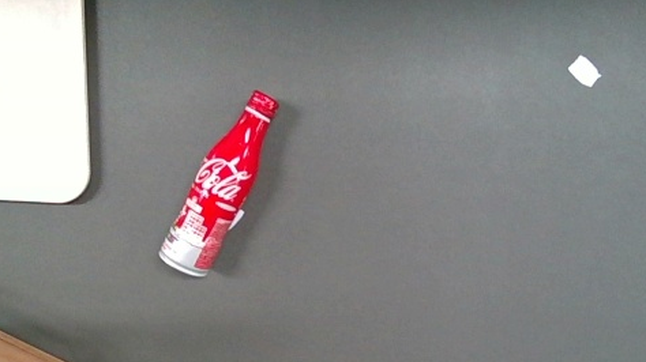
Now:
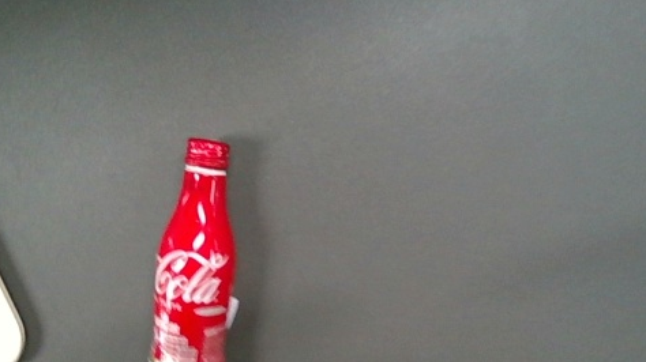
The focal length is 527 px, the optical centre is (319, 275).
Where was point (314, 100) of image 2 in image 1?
[344, 97]
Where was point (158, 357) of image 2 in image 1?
[179, 225]
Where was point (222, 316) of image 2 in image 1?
[232, 214]
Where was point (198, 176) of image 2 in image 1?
[252, 115]
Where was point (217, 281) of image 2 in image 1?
[238, 187]
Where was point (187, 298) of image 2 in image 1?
[214, 191]
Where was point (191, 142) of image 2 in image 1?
[255, 92]
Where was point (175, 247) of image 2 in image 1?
[219, 155]
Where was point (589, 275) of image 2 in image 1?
[485, 282]
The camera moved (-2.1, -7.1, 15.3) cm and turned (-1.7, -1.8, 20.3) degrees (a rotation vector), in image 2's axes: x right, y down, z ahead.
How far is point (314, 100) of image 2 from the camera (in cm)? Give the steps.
Same point in image 1: (344, 97)
Lens distortion: small
With the camera's turn undone = (344, 97) rotated by (1.7, 1.8, -20.3) degrees = (294, 79)
Parallax in y = 79 − 100 = -21 px
Pixels from centre = 79 − 275 = -196 px
Depth = (focal length × move down − pixels from centre × move ahead) ÷ parallax = (527 × (-7.1) − (-196) × 15.3) ÷ (-21) = (-3741.7 − (-2998.8)) ÷ (-21) = -742.9 ÷ (-21) = 35.4 cm
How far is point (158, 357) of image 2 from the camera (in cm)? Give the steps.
Same point in image 1: (179, 225)
Lens distortion: small
With the camera's turn undone = (179, 225) rotated by (1.7, 1.8, -20.3) degrees = (185, 259)
Parallax in y = 259 − 357 = -98 px
Pixels from centre = 259 − 275 = -16 px
Depth = (focal length × move down − pixels from centre × move ahead) ÷ parallax = (527 × (-7.1) − (-16) × 15.3) ÷ (-98) = (-3741.7 − (-244.8)) ÷ (-98) = -3496.9 ÷ (-98) = 35.7 cm
